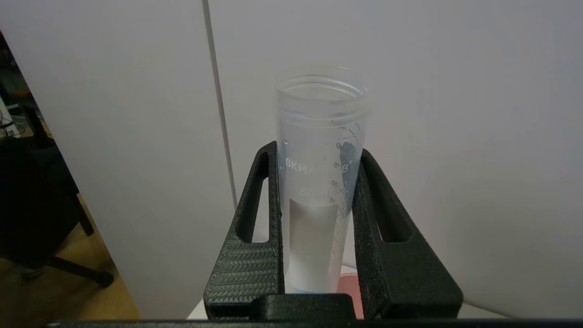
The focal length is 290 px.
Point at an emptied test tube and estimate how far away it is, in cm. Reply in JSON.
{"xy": [316, 173], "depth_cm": 10.2}
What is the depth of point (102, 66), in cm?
33.9
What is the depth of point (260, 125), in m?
0.284
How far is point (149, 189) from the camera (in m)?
0.431
